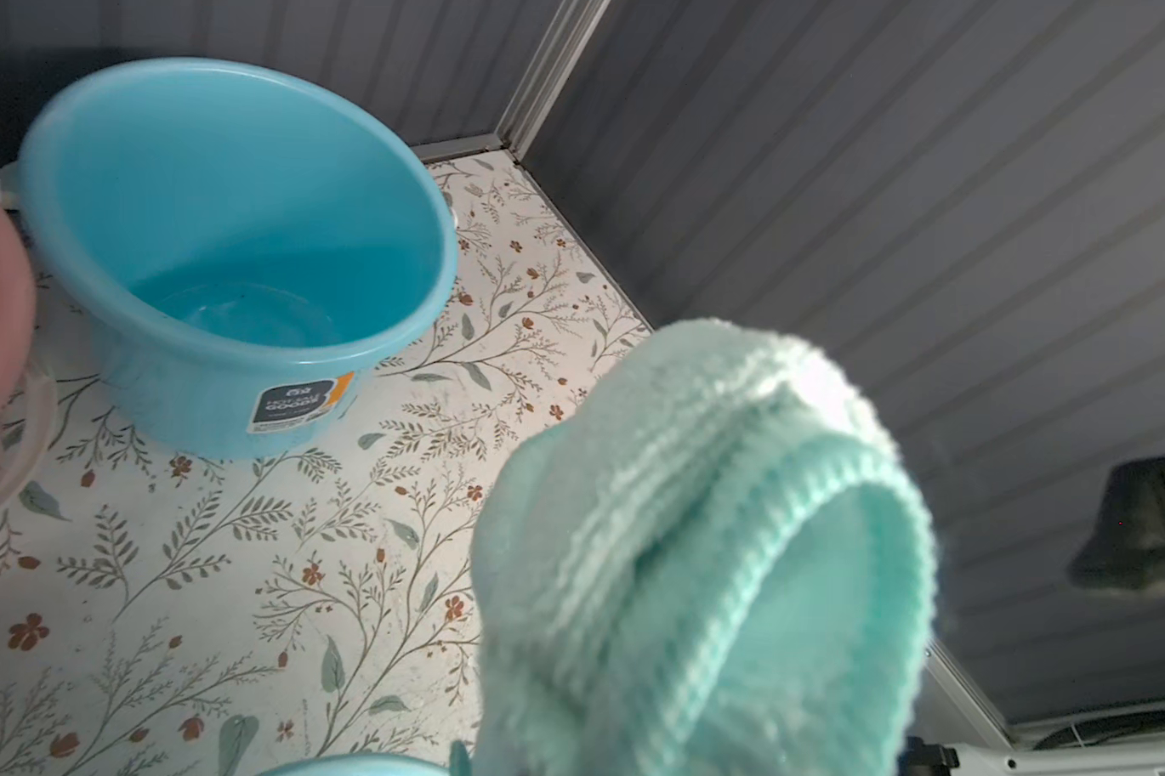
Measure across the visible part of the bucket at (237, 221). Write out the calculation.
True size ≈ 20.6 cm
Edges: (91, 317), (405, 147)
Size in pixels = √((405 - 91)² + (317 - 147)²) = 357 px
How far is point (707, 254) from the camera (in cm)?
75.0
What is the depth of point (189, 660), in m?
0.34
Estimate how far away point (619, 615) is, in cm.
7.2
